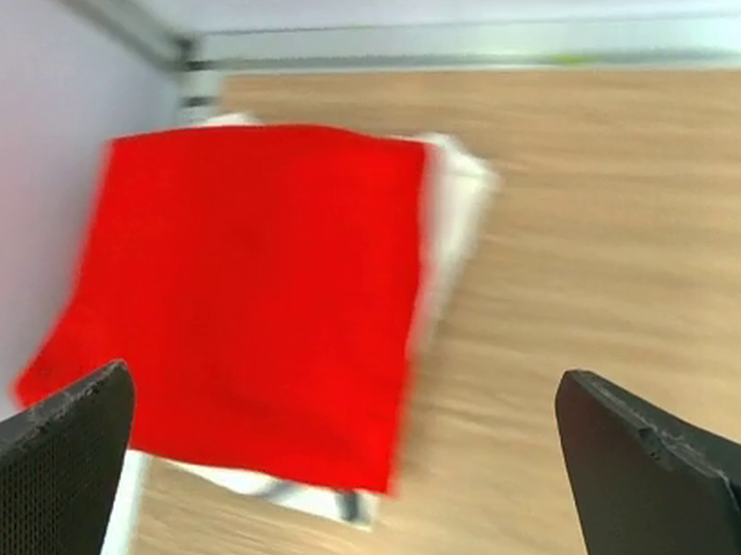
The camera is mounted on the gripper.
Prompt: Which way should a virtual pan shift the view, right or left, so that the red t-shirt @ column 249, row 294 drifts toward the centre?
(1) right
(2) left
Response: (2)

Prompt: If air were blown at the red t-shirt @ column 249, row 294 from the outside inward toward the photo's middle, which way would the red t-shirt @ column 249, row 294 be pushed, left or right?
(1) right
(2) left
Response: (1)

